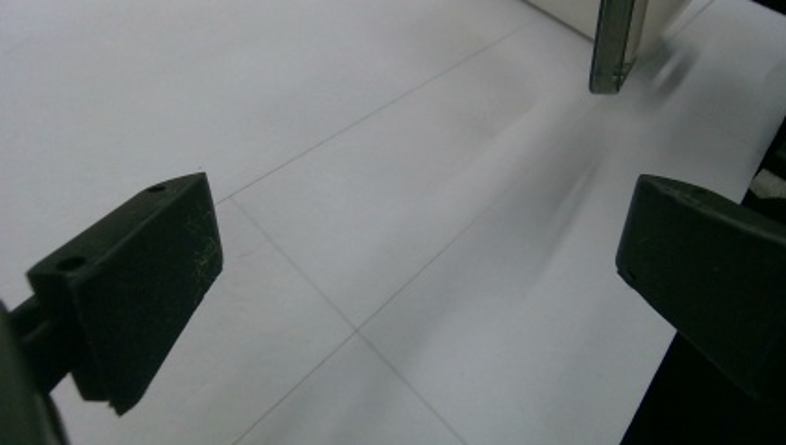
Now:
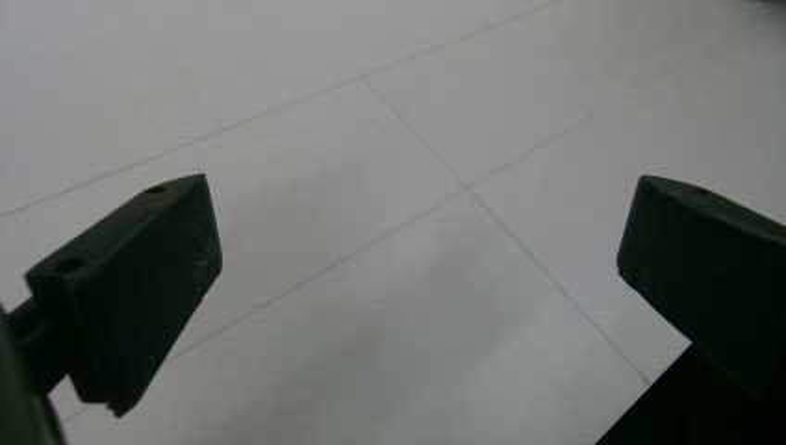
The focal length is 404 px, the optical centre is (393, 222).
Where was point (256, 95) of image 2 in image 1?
hidden
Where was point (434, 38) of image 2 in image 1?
[312, 135]
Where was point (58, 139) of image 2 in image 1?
out of view
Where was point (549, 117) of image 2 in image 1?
[441, 220]
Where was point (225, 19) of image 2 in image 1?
[55, 139]
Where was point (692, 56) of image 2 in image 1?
[574, 125]
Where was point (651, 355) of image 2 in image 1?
out of view
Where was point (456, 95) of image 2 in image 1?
[340, 207]
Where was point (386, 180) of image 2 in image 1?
[264, 337]
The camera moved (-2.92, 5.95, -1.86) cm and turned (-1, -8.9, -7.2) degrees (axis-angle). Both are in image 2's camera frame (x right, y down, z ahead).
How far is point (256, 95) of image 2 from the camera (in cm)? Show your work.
In image 1: hidden, so can't triangulate
Estimated depth ≈ 21.4 cm
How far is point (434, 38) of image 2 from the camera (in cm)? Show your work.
In image 1: (312, 135)
Lens distortion: small
Without the rotation = (312, 135) rotated by (1, 8.9, 7.2) degrees = (387, 124)
Shift in y = 124 − 38 = 86 px
Pixels from centre = 124 − 222 = -98 px
Depth = (focal length × move down − pixels from centre × move ahead) ÷ shift = (404 × 5.95 − (-98) × (-1.86)) ÷ 86 = (2403.8 − 182.28) ÷ 86 = 2221.52 ÷ 86 = 25.8 cm
